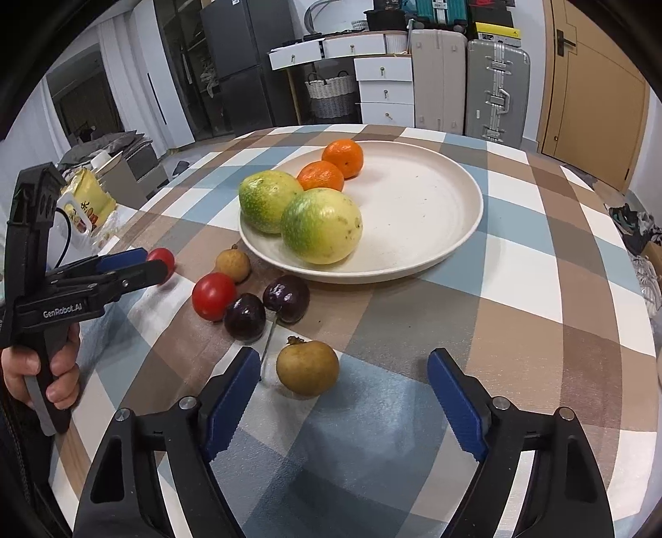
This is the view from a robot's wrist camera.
Q: Is the camera closer to the surface at [463, 249] than to the surface at [237, 479]? Return a boolean.
A: false
Q: how far the surface at [463, 249] from the surface at [512, 308]
(in cm)
A: 5.7cm
Q: Give the range difference of the surface at [273, 130] relative to the surface at [512, 357]. (in cm)
A: 31.3cm
Q: Does the surface at [247, 272] lie farther from the camera than the surface at [310, 500]? Return a boolean.
A: true
Q: How far off is the surface at [512, 308] from whoever took this picture, in cm?
A: 13.2cm
